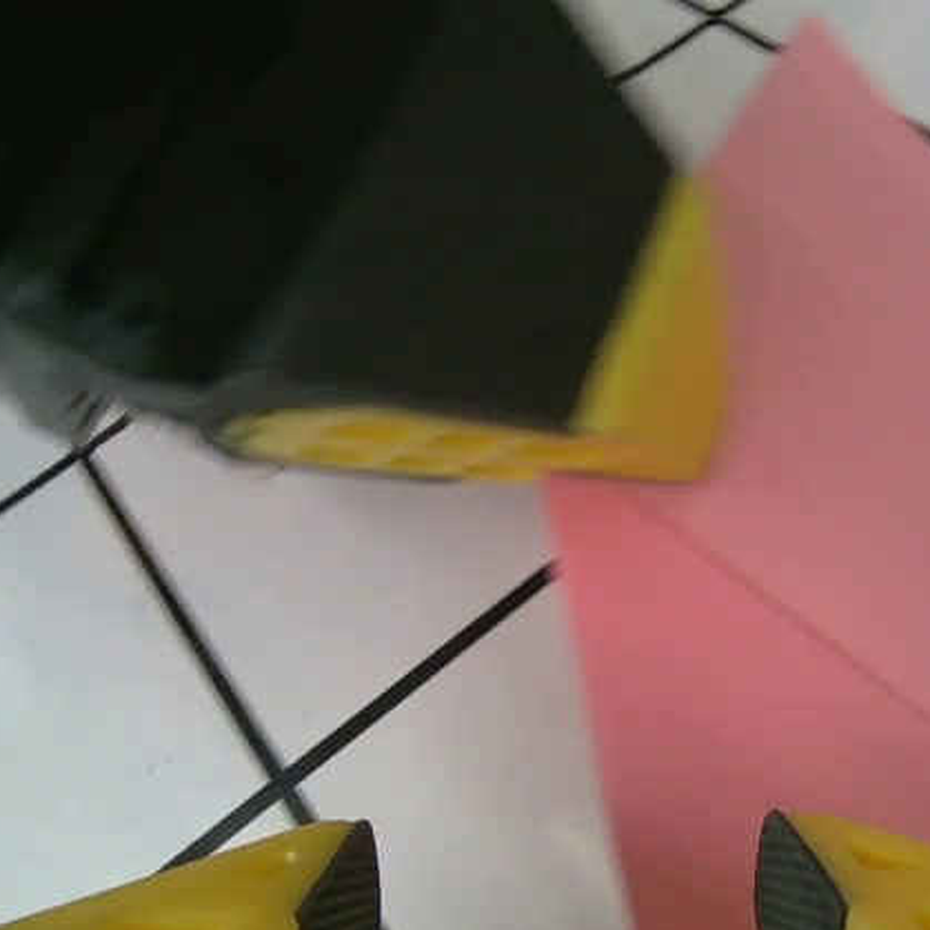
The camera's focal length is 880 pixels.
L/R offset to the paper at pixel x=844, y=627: right: 5.0cm
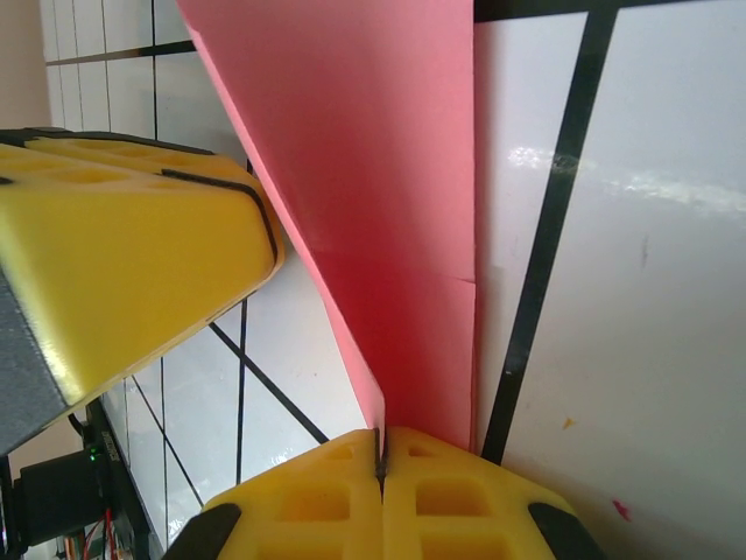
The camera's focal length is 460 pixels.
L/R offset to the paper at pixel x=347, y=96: left: 0.6cm
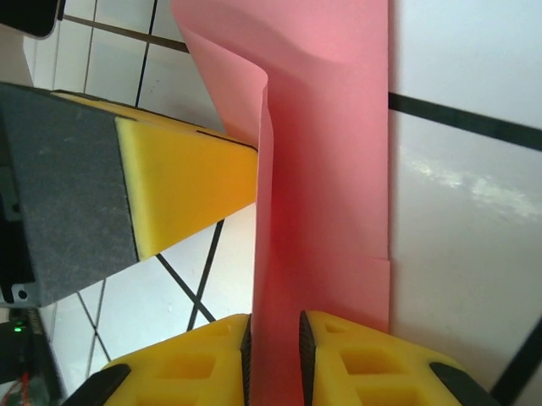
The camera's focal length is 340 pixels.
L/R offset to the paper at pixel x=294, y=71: right: 0.5cm
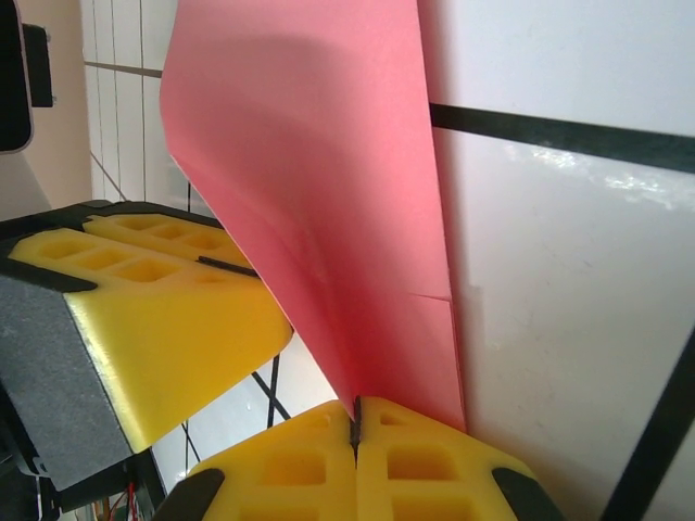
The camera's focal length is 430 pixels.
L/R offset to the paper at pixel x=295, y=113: left: 1.4cm
